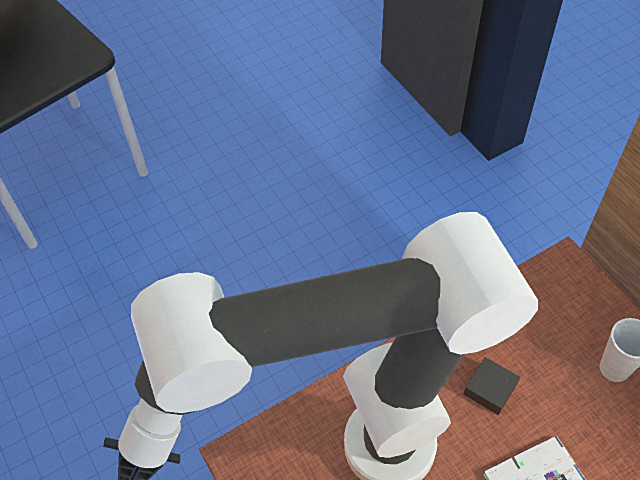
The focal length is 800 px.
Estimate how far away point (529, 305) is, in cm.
83.4
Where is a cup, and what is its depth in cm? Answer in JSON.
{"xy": [615, 358], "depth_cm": 120.9}
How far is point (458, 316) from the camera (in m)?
0.812
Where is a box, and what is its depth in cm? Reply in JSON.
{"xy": [491, 385], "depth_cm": 124.2}
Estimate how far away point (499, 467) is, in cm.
118.4
